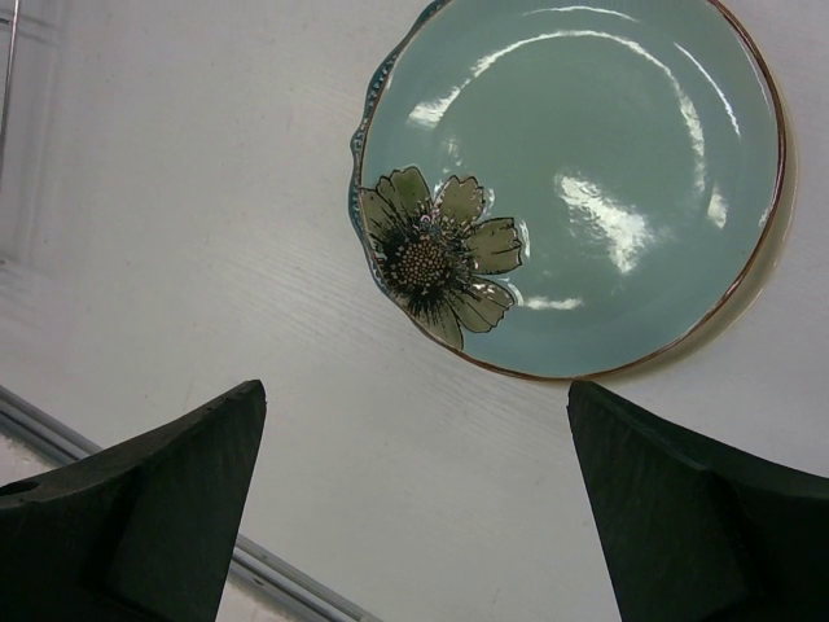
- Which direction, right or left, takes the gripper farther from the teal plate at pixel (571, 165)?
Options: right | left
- left
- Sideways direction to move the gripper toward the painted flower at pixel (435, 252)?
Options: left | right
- right
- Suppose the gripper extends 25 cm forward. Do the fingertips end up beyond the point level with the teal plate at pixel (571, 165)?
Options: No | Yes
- Yes
